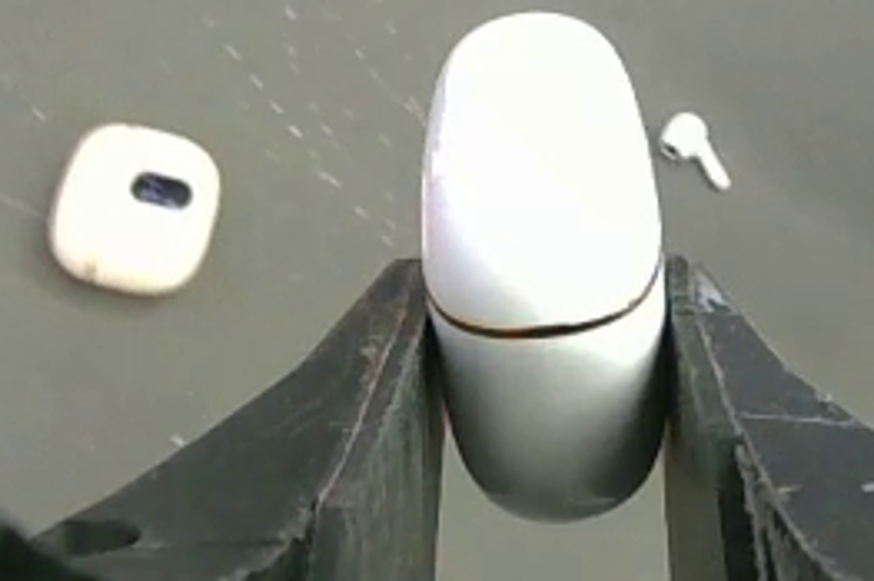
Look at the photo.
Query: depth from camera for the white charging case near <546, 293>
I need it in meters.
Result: approx. 0.114 m
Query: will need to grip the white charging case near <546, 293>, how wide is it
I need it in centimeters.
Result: approx. 2.1 cm
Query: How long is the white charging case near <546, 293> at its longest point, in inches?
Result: approx. 2.0 in
